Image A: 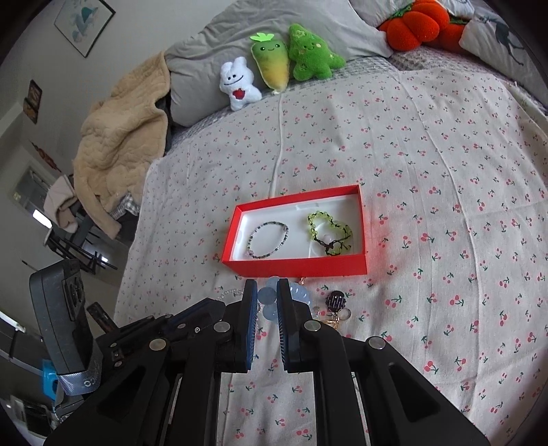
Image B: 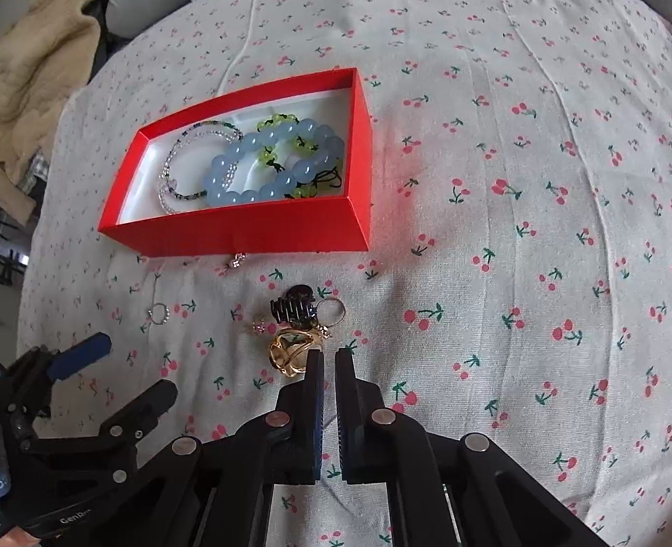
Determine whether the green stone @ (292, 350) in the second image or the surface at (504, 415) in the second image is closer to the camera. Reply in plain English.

The surface at (504, 415) in the second image.

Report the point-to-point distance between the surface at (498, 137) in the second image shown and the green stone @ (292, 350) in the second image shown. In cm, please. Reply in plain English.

Just about 18.2 centimeters.

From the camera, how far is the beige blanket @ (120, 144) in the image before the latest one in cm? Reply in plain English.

Around 82.0 centimeters.

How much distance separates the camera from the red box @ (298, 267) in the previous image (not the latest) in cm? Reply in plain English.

Around 24.0 centimeters.

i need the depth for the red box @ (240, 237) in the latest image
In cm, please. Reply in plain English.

Estimated at 16.4 centimeters.

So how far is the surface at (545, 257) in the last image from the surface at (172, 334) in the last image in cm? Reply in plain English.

Looks like 23.7 centimeters.

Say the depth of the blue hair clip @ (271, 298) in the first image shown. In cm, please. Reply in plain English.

12.3 centimeters, roughly.

